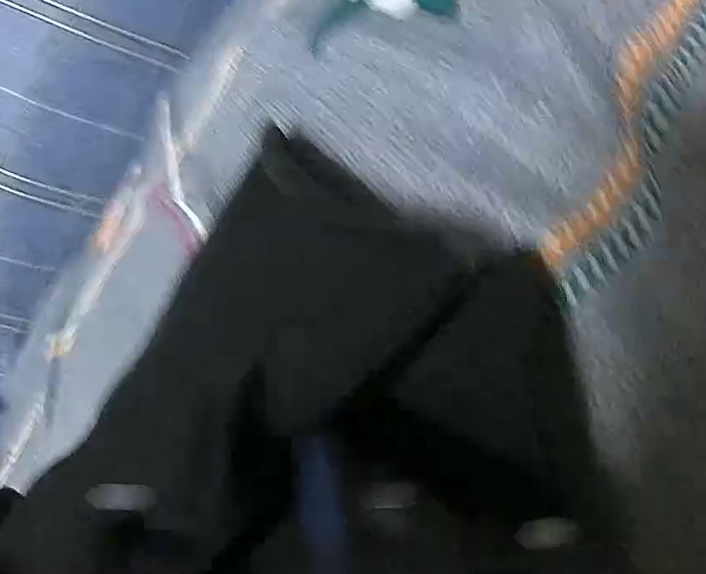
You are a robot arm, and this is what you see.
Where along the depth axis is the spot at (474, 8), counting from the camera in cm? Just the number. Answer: 14
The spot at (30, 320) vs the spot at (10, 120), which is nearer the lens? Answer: spot at (10, 120)
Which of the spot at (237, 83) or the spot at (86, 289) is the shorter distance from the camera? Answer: spot at (237, 83)
